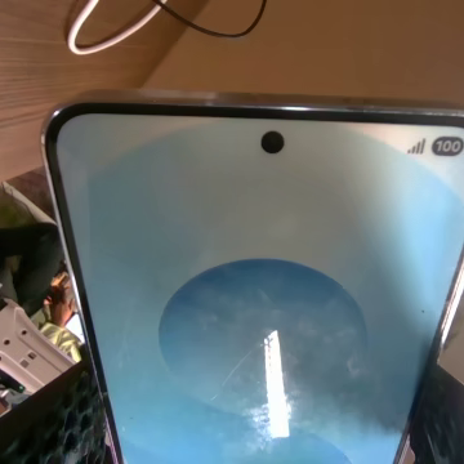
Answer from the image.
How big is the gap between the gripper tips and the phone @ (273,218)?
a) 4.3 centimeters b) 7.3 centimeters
a
